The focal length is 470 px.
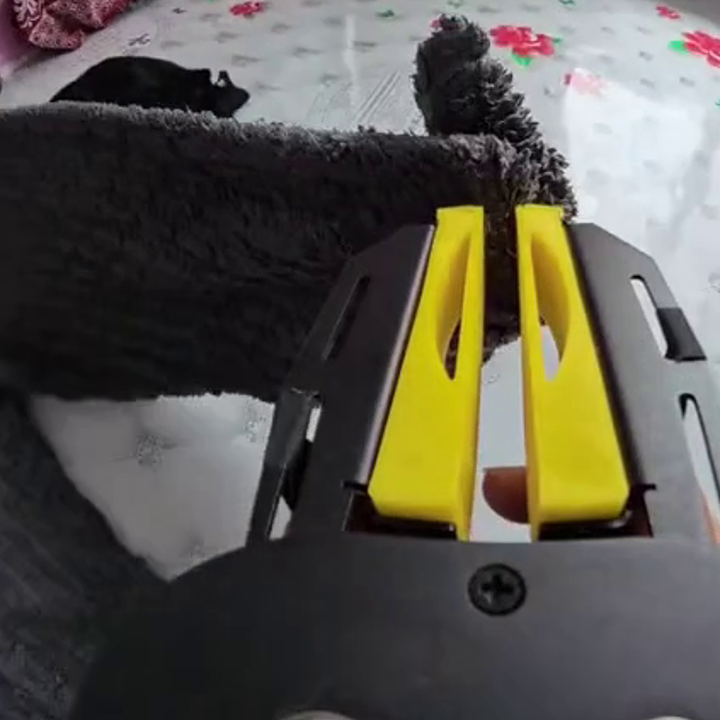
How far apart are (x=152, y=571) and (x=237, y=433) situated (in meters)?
0.17

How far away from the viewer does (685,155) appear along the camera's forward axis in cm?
62.9

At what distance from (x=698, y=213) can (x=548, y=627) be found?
2.507ft

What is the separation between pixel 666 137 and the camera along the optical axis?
65.1 cm

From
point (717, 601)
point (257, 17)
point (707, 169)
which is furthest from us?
point (257, 17)

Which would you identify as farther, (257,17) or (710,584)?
(257,17)

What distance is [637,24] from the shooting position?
80.7cm

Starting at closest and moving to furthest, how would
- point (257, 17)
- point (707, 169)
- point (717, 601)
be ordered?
point (717, 601)
point (707, 169)
point (257, 17)

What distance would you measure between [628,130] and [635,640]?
0.86 meters

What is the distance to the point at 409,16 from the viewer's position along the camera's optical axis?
33.04 inches

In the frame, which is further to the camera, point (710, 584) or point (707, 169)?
point (707, 169)

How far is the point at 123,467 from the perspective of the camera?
50.7 centimetres

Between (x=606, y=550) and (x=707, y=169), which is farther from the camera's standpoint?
(x=707, y=169)

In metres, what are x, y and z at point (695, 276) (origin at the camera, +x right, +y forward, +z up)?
(0.455, 0.536, 0.093)

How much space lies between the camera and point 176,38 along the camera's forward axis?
2.804 feet

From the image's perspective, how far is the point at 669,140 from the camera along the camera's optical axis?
2.120ft

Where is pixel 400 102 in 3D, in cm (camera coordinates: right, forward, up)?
(5.6, 72.0, 42.7)

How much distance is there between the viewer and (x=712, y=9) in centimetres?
83.3

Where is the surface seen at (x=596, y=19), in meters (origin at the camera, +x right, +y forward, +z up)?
(0.538, 0.820, 0.789)

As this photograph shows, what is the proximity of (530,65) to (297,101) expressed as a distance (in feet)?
1.50

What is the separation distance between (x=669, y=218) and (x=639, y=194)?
6.1 centimetres

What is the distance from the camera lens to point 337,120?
0.71 meters
